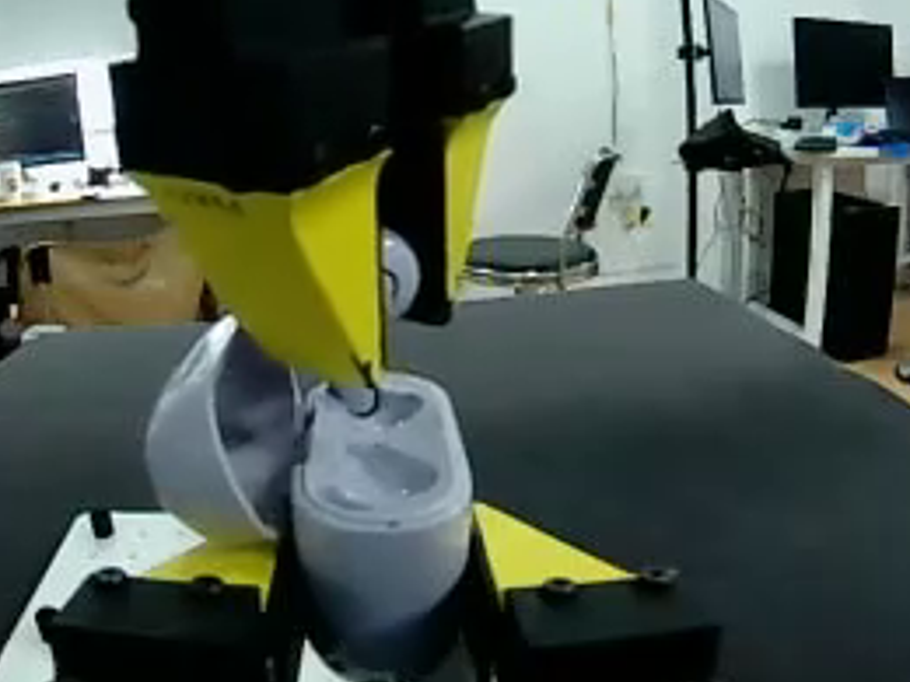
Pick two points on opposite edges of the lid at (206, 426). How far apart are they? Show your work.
True span ~ 2.2 cm
Edge pixels: (147, 416), (296, 442)
Span in pixels = sqrt((296 - 147)**2 + (442 - 416)**2) = 151 px
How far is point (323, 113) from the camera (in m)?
0.073
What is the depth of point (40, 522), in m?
0.340
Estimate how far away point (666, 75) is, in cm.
285.5
